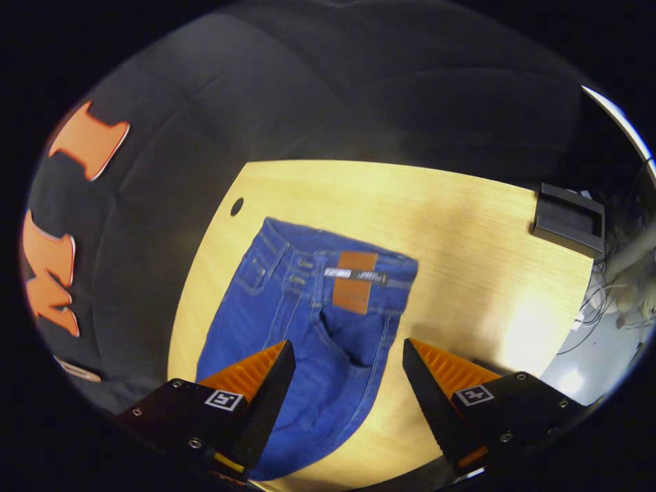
Distance of the thick waistband at (334,253) relative to the pale wooden table at (469,231), in mm? Just the number. 153
Distance of the spot at pixel (380,345) relative to the spot at pixel (499,296), in mm? Just the number. 124
Distance of the spot at pixel (262,204) relative to the spot at pixel (525,246), in mm? Just the number. 444
Distance of the spot at pixel (286,158) relative to the spot at pixel (246,256), in mm? Just the number. 446
Say the depth of the spot at pixel (525,246). In mm, please. Just the number. 143
Camera distance of the pale wooden table at (469,231), in mm? Just the number. 184
